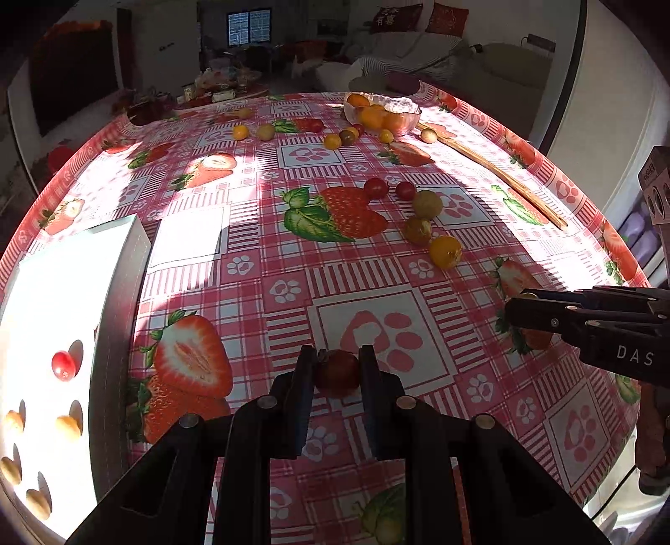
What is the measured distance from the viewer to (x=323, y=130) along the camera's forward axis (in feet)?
1.103

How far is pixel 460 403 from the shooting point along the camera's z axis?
0.405ft

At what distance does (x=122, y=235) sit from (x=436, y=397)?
0.234 m

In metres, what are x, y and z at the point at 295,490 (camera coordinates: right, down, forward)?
(-0.020, 0.097, 0.094)

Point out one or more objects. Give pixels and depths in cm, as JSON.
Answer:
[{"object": "counter", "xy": [412, 297], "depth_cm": 16.5}, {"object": "dark red tomato", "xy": [338, 373], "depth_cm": 10.7}, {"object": "white tray", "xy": [122, 294], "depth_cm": 12.6}]

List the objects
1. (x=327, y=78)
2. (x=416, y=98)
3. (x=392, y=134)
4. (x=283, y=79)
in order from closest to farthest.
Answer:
(x=392, y=134), (x=416, y=98), (x=327, y=78), (x=283, y=79)

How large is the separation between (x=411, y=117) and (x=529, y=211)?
8.15 inches

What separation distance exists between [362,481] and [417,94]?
77.2 centimetres

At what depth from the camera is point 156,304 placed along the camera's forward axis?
5.80 inches

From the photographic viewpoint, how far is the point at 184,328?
0.140 metres

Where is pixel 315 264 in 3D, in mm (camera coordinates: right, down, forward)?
(-15, -15, 176)

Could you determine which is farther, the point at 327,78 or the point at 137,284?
the point at 327,78

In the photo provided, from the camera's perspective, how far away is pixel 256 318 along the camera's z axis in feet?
0.488

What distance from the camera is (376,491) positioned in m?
0.095

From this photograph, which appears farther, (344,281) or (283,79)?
(283,79)

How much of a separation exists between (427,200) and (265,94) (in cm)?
193.5

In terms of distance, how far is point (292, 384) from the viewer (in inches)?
3.46

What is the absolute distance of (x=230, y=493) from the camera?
40 millimetres
